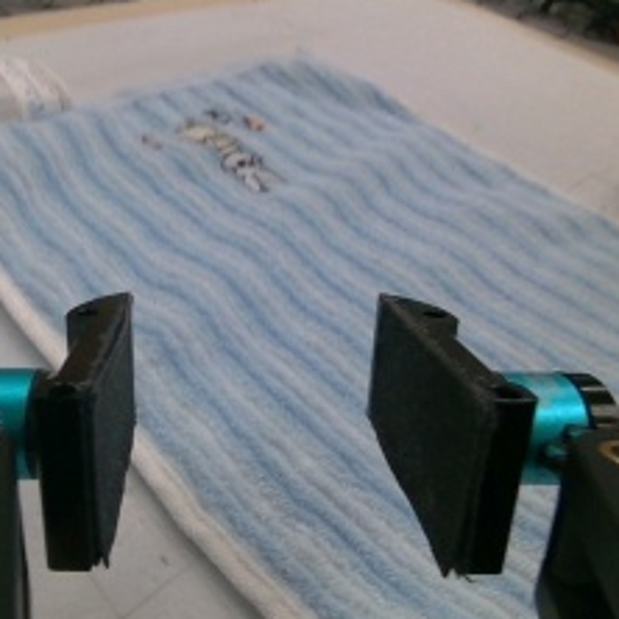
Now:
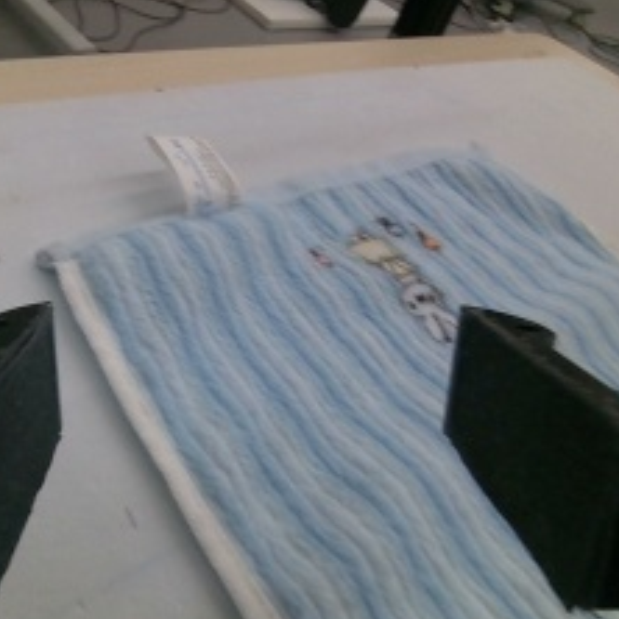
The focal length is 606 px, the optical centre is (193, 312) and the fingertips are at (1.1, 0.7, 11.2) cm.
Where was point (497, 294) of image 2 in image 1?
[312, 155]
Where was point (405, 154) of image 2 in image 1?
[236, 63]
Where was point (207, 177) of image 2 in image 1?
[38, 85]
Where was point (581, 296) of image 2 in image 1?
[386, 149]
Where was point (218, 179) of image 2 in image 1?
[49, 87]
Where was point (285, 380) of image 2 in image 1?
[112, 228]
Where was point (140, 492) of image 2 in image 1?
out of view
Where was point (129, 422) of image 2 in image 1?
out of view
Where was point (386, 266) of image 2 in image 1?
[209, 142]
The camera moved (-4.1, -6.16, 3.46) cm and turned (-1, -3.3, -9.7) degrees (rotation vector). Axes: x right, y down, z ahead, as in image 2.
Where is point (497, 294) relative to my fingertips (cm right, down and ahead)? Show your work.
In image 1: (312, 155)
Lens distortion: small
Without the rotation = (312, 155) rotated by (1, 3.3, 9.7) degrees = (375, 167)
Shift in y = 167 − 294 = -127 px
Pixels from centre = 167 − 312 = -145 px
Depth = (focal length × move down − pixels from centre × move ahead) / shift = (606 × (-6.16) − (-145) × 3.46) / (-127) = (-3732.96 − (-501.7)) / (-127) = -3231.26 / (-127) = 25.4 cm
Right of the camera = (x − centre x) × depth / focal length = (497 − 193) × 25.4 / 606 = 12.7 cm
Down from the camera = (y − centre y) × depth / focal length = (294 − 312) × 25.4 / 606 = -0.8 cm
Offset = (right, down, depth) − fingertips = (12.7, -0.8, 25.4) − (1.1, 0.7, 11.2) = (11.6, -1.5, 14.2) cm
Between the fingers? no
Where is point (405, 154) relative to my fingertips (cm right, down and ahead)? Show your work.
In image 1: (236, 63)
Lens distortion: small
Without the rotation = (236, 63) rotated by (1, 3.3, 9.7) degrees = (315, 63)
Shift in y = 63 − 154 = -91 px
Pixels from centre = 63 − 312 = -249 px
Depth = (focal length × move down − pixels from centre × move ahead) / shift = (606 × (-6.16) − (-249) × 3.46) / (-91) = (-3732.96 − (-861.54)) / (-91) = -2871.42 / (-91) = 31.6 cm
Right of the camera = (x − centre x) × depth / focal length = (405 − 193) × 31.6 / 606 = 11.1 cm
Down from the camera = (y − centre y) × depth / focal length = (154 − 312) × 31.6 / 606 = -8.2 cm
Offset = (right, down, depth) − fingertips = (11.1, -8.2, 31.6) − (1.1, 0.7, 11.2) = (10.0, -8.9, 20.4) cm
Between the fingers? no
